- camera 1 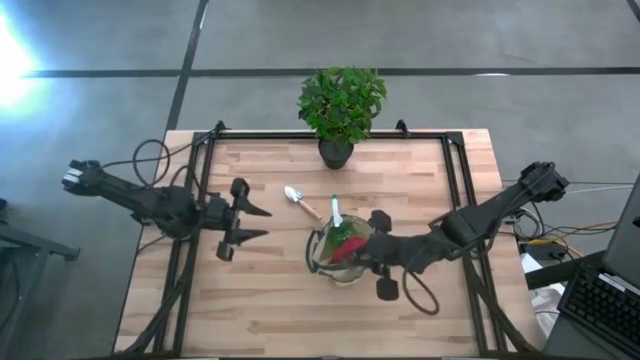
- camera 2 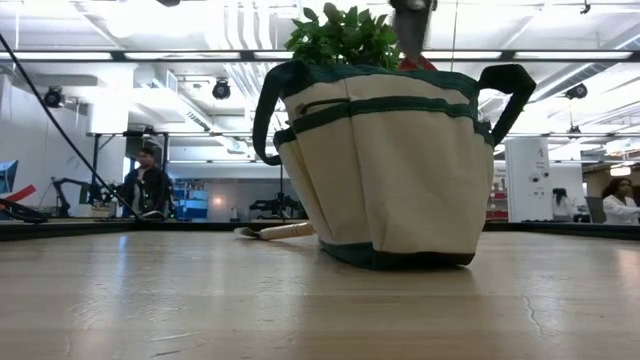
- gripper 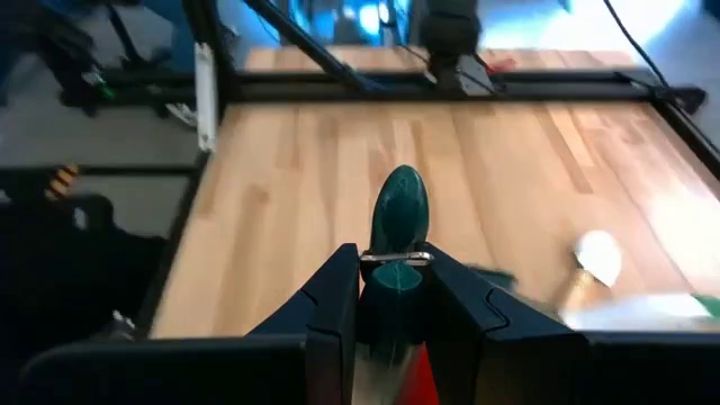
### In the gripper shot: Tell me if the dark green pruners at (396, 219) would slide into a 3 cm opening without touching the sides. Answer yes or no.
Yes.

